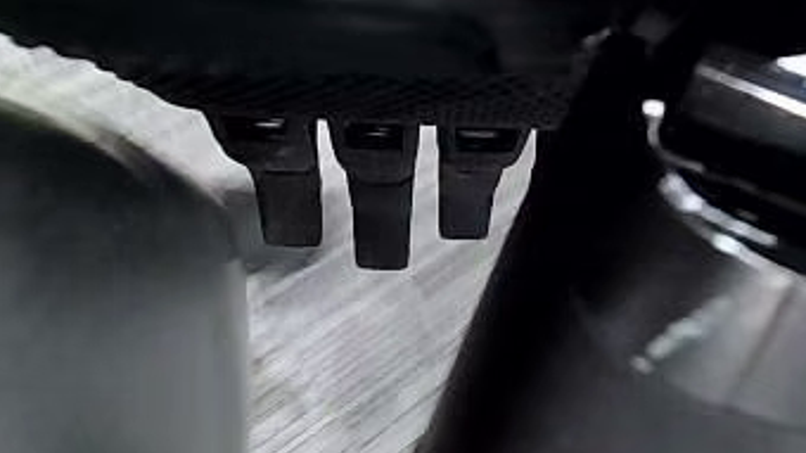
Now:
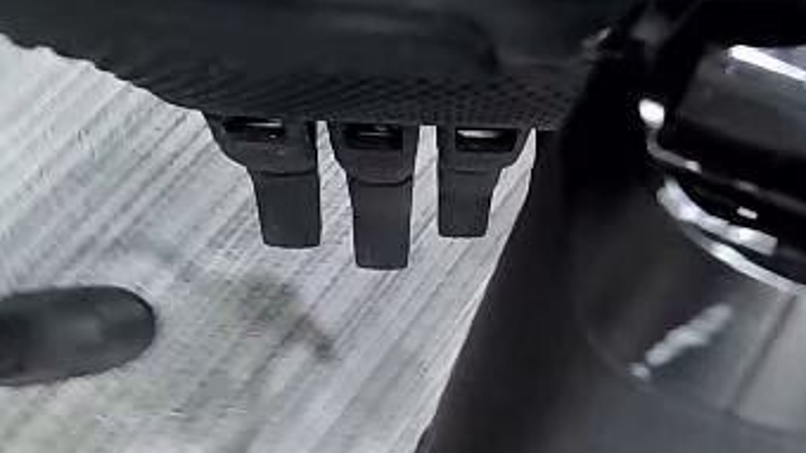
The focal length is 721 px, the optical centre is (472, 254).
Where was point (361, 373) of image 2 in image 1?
hidden
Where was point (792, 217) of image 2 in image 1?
on the gripper
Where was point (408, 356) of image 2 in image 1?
hidden
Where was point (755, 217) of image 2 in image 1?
on the gripper
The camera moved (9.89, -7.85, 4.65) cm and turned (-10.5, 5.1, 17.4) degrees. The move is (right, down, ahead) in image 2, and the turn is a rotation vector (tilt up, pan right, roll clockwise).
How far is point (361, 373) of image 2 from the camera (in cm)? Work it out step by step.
Match in image 1: hidden, so can't triangulate
Depth ≈ 67.2 cm
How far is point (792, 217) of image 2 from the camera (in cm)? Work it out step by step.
Match in image 1: it moves with the camera, so can't triangulate
Depth ≈ 6.5 cm
